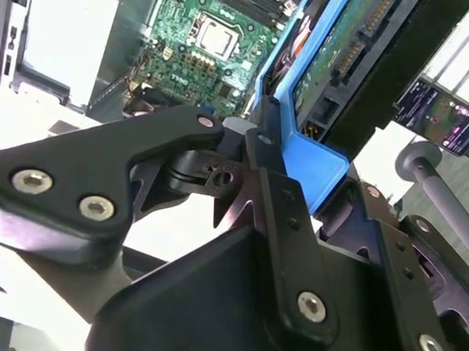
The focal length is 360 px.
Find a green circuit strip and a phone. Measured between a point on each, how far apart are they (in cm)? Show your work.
Green circuit strip: at (330, 57), depth ~ 12.9 cm
Phone: at (429, 111), depth ~ 57.2 cm
Offset across the image ~ 23.4 cm
Depth offset = 57.2 - 12.9 = 44.3 cm
Total distance = sqrt(offset across the image**2 + depth offset**2) = sqrt(23.4**2 + 44.3**2) = 50.1 cm
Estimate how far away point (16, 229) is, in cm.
6.1
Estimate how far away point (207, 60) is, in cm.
52.6
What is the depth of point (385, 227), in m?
0.10
